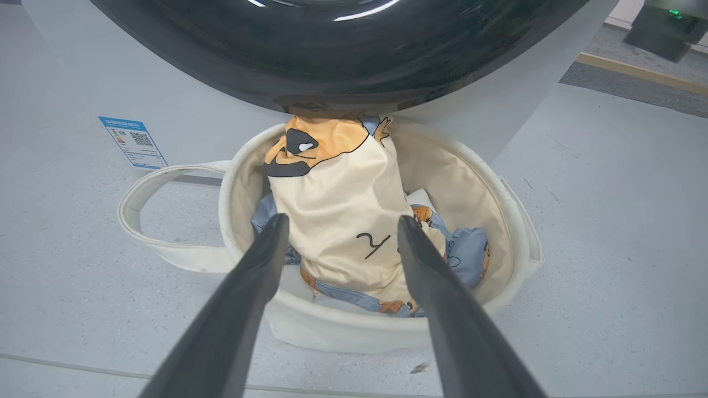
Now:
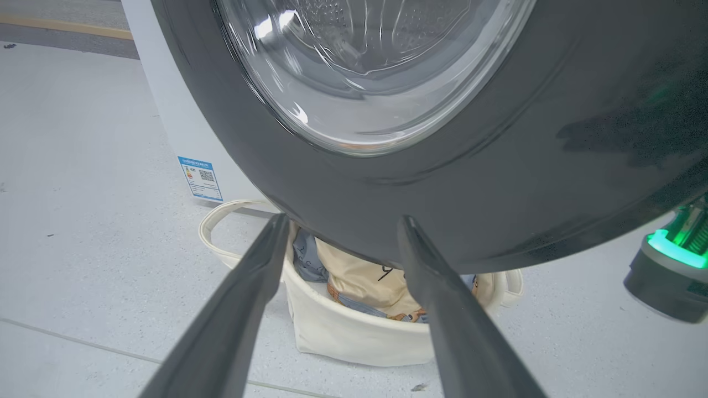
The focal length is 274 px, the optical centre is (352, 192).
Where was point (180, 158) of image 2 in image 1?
[102, 118]
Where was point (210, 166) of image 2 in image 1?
[142, 125]
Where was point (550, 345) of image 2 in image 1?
[558, 305]
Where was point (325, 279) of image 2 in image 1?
[297, 262]
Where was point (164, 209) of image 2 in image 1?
[102, 186]
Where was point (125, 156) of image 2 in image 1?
[52, 126]
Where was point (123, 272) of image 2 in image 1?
[56, 267]
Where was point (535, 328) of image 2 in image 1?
[542, 288]
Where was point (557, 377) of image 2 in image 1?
[568, 340]
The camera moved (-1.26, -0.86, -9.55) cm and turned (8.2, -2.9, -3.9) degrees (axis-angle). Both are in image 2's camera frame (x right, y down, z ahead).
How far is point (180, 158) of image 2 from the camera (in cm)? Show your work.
Match in image 1: (102, 118)
Lens distortion: too large to triangulate
Depth by eye ≈ 50.6 cm
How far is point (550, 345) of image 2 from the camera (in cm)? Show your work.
Match in image 1: (558, 305)
Lens distortion: small
Without the rotation = (558, 305) rotated by (-8.2, 2.9, 3.9) degrees = (588, 377)
Disparity in x = 588 - 550 = 38 px
Pixels from centre = 588 - 352 = 236 px
Depth = (focal length · move right - pixels from centre · move ahead) / disparity = (274 · (-1.26) - 236 · (-9.55)) / 38 = (-345.24 - (-2253.8)) / 38 = 1908.56 / 38 = 50.2 cm
